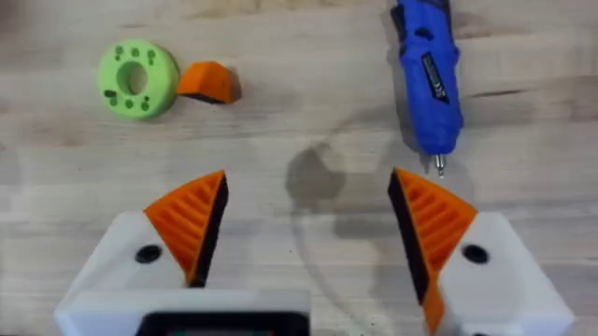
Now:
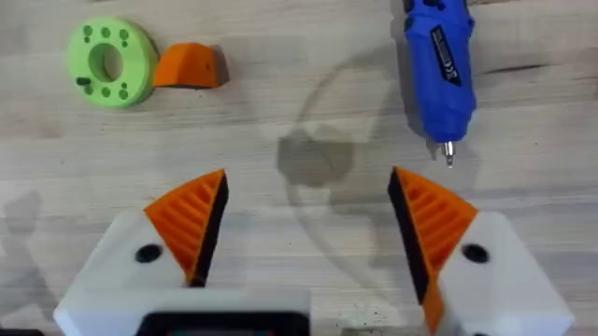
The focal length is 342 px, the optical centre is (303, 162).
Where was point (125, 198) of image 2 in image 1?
[136, 204]
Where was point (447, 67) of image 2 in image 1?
[436, 87]
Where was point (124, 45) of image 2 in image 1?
[150, 63]
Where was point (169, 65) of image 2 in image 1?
[192, 77]
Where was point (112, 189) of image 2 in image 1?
[124, 196]
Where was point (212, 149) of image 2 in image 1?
[222, 160]
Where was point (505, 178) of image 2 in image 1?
[493, 192]
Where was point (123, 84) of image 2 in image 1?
[146, 97]
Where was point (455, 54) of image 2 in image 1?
[443, 77]
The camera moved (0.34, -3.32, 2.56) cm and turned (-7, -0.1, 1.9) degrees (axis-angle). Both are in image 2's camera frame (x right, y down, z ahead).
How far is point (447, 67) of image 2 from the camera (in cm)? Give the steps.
Same point in image 1: (436, 87)
Lens distortion: small
With the camera's turn undone = (436, 87) rotated by (7, 0.1, -1.9) degrees = (438, 37)
Shift in y = 37 − 67 = -30 px
Pixels from centre = 37 − 162 = -125 px
Depth = (focal length × move down − pixels from centre × move ahead) ÷ shift = (342 × (-3.32) − (-125) × 2.56) ÷ (-30) = (-1135.44 − (-320)) ÷ (-30) = -815.44 ÷ (-30) = 27.2 cm
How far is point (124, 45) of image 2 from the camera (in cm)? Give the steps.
Same point in image 1: (150, 63)
Lens distortion: small
With the camera's turn undone = (150, 63) rotated by (7, 0.1, -1.9) degrees = (140, 21)
Shift in y = 21 − 45 = -24 px
Pixels from centre = 21 − 162 = -141 px
Depth = (focal length × move down − pixels from centre × move ahead) ÷ shift = (342 × (-3.32) − (-141) × 2.56) ÷ (-24) = (-1135.44 − (-360.96)) ÷ (-24) = -774.48 ÷ (-24) = 32.3 cm
